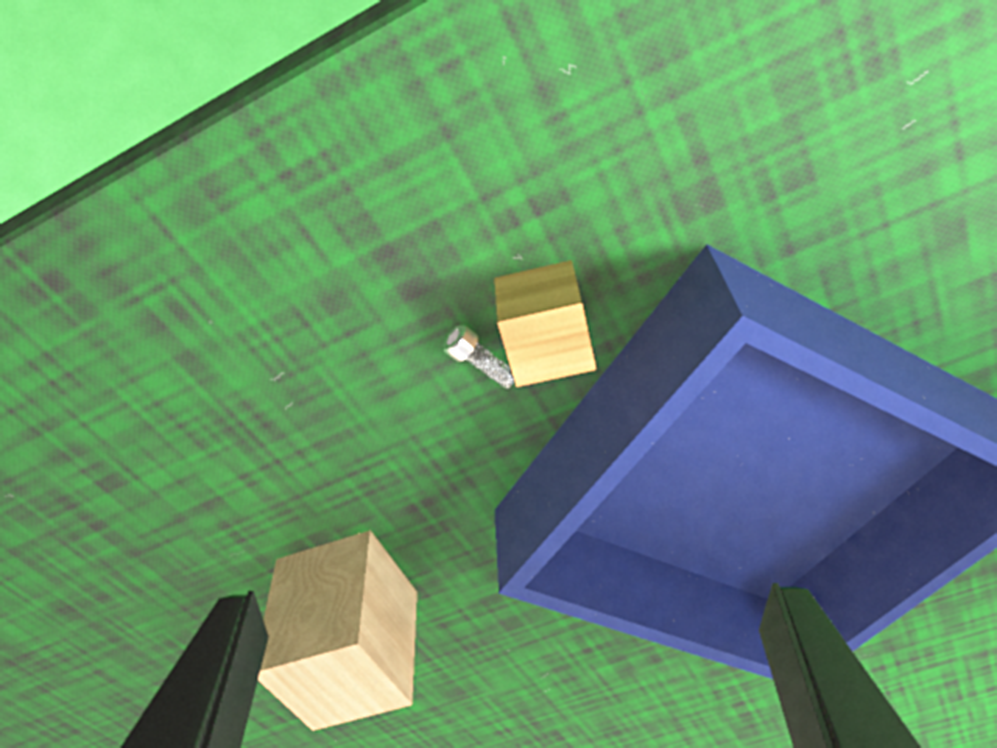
Quick sanity check: is the spot at pixel x=45, y=407 closer than 200 mm to the end effector tips? (Y/N)
N.
Which is nearer to the fingertips of the gripper, the block near x=340, y=633 or the block near x=542, y=323? Answer in a sentence.
Of the block near x=340, y=633 and the block near x=542, y=323, the one with less distance to the fingertips is the block near x=542, y=323.
depth of the bolt near x=477, y=356
Use mm. Answer in a sentence.
Judging by eye, the bolt near x=477, y=356 is 304 mm from the camera.
Camera view: the bolt near x=477, y=356 left or right of the gripper? Answer in a sentence.
In the photo, the bolt near x=477, y=356 is found to the left of the gripper.
